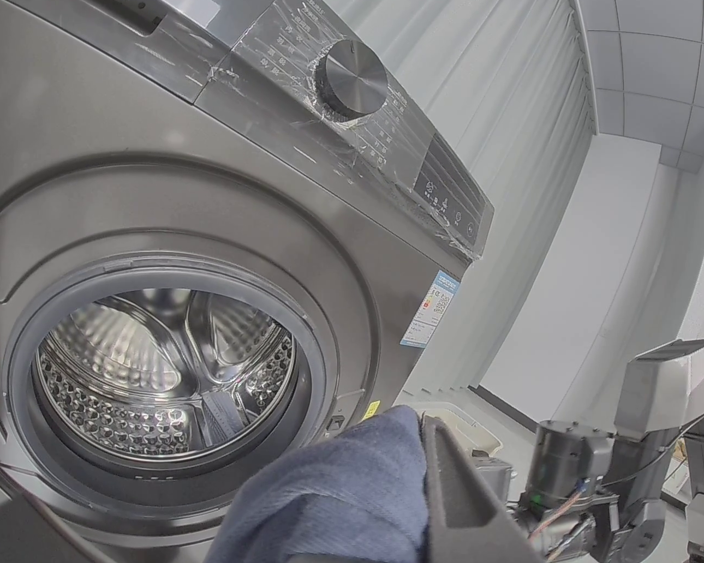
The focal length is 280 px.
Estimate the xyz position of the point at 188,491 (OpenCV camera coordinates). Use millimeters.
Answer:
(-221, 265, 296)

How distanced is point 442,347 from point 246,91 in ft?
5.60

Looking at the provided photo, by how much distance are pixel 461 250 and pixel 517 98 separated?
1.39 meters

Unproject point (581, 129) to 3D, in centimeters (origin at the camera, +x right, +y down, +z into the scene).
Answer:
(198.2, -137.6, 176.6)

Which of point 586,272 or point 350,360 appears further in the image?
point 586,272

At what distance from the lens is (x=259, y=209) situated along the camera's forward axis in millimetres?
213

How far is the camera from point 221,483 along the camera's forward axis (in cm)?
32.0

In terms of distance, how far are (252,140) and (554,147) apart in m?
2.21

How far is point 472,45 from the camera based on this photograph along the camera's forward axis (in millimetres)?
863

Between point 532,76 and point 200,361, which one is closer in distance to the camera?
point 200,361

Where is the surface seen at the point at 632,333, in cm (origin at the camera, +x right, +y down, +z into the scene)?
(229.9, 47.8, 161.6)

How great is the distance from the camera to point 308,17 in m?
0.16

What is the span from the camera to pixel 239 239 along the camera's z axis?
0.22 metres

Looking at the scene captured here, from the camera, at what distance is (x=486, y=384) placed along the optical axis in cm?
222.9

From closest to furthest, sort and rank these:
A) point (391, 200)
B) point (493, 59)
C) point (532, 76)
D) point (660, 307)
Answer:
point (391, 200) → point (493, 59) → point (532, 76) → point (660, 307)

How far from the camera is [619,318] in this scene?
1673mm

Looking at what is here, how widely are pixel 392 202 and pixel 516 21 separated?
61.70 inches

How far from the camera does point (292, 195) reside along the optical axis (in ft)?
0.70

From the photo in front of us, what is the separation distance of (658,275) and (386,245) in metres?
2.85

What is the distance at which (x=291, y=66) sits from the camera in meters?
0.16

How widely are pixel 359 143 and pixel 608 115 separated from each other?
3172 mm

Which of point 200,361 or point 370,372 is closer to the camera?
point 370,372

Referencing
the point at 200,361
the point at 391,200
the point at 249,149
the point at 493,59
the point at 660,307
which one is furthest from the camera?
the point at 660,307
